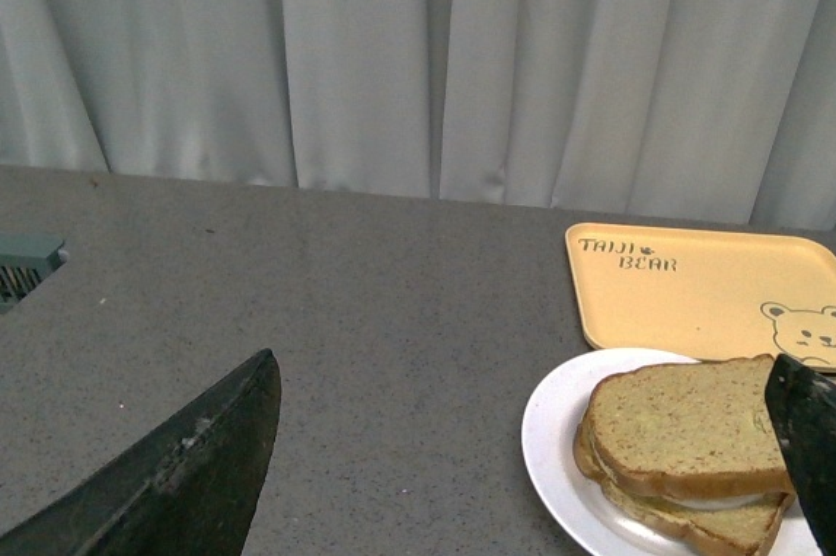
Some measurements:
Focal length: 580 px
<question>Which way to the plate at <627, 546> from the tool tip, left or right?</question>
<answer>Right.</answer>
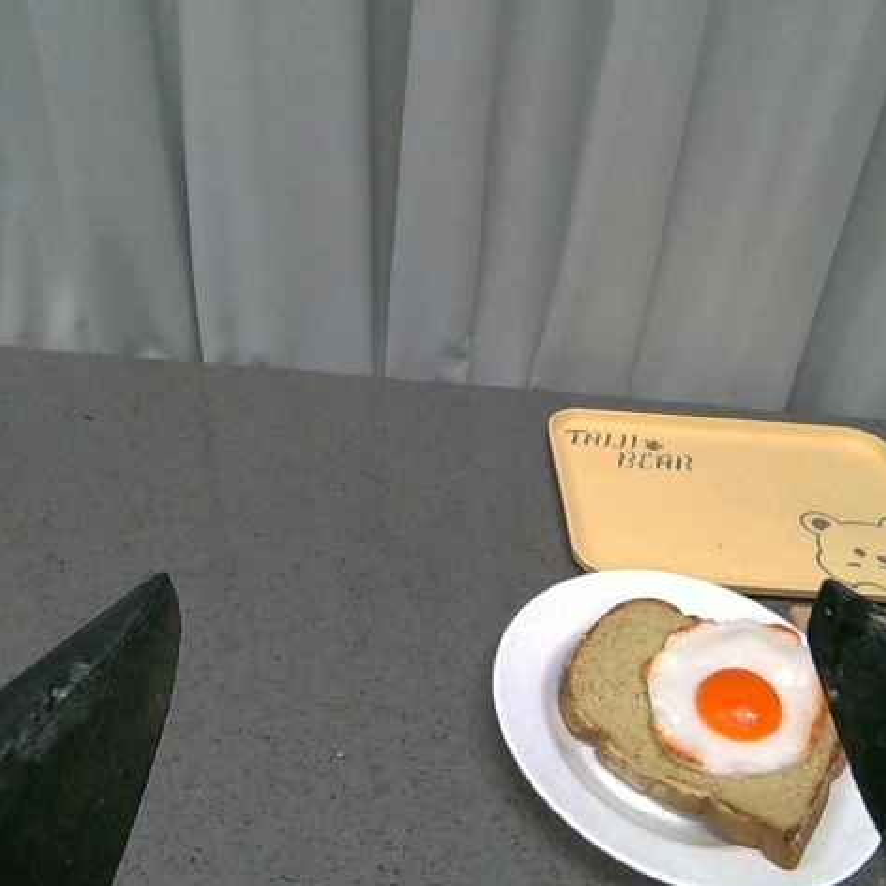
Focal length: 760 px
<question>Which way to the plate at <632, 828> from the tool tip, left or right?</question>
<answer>Right.</answer>
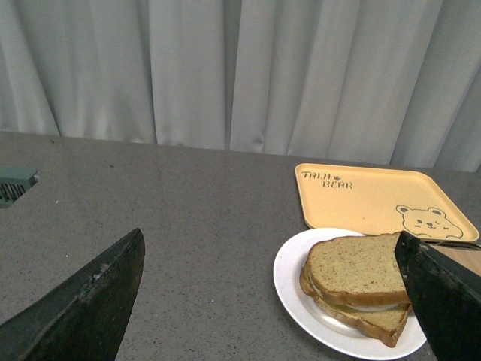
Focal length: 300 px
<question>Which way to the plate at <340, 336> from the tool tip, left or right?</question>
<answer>Right.</answer>
